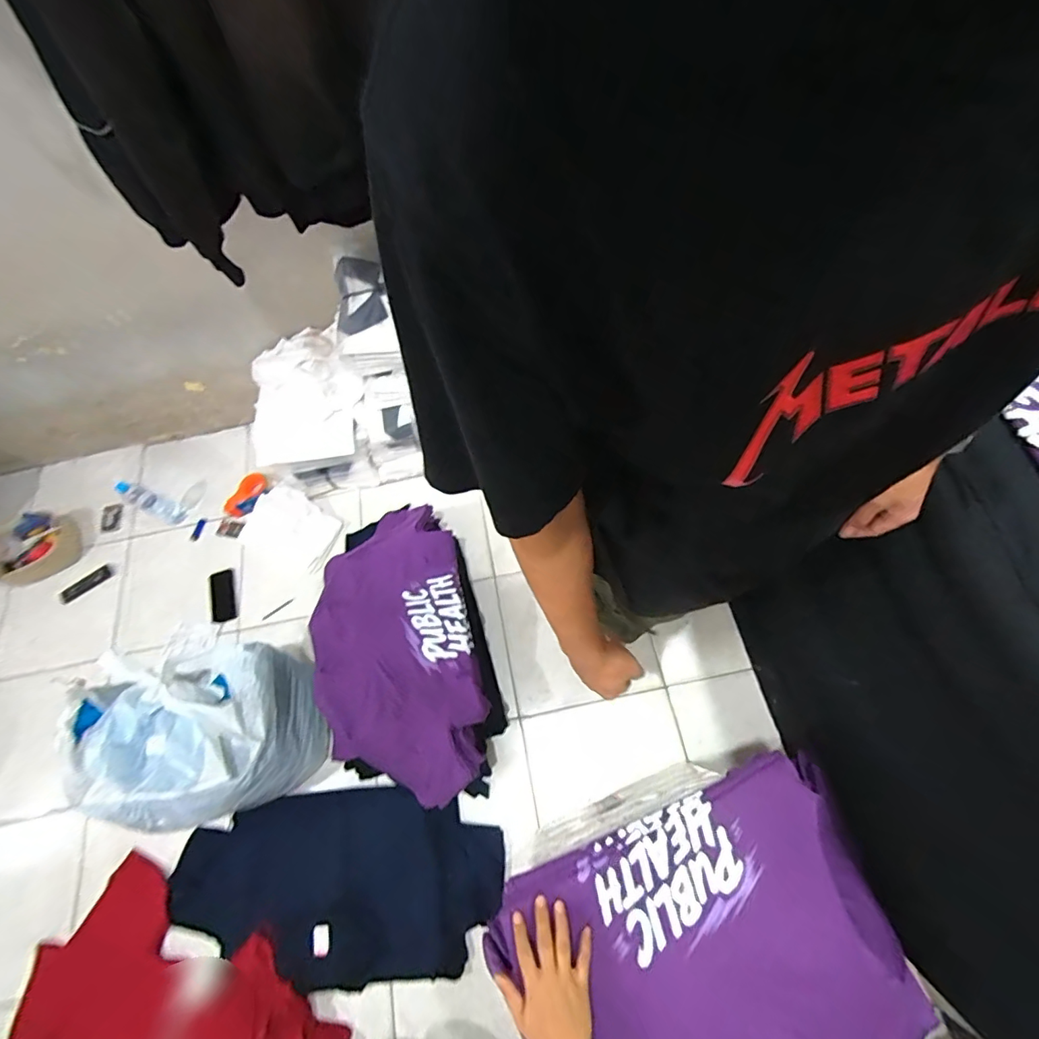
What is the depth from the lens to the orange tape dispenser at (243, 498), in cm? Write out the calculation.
Edge pixels: (263, 474), (230, 517)
Physical size across the line of sight: about 17.1 cm
Size in pixels = sqrt((263 - 230)^2 + (517 - 474)^2) = 54 px
Focal length: about 480 px
Distance from the camera = focal length * physical size / size in pixels = 480 * 17.1 / 54 = 152.0 cm
